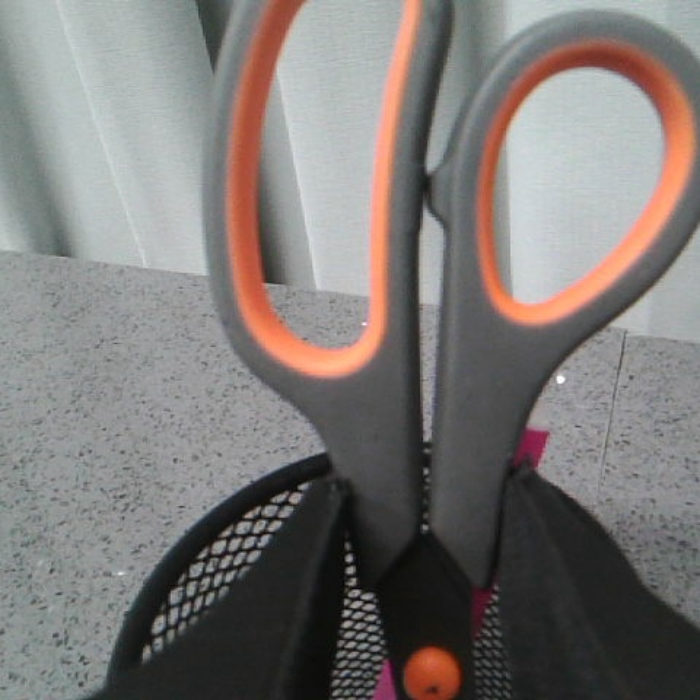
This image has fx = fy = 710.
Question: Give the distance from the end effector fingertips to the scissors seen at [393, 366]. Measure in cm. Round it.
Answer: 3cm

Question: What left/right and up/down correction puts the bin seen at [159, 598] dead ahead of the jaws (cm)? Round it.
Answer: left by 5cm and down by 1cm

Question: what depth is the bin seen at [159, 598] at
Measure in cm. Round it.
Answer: 12cm

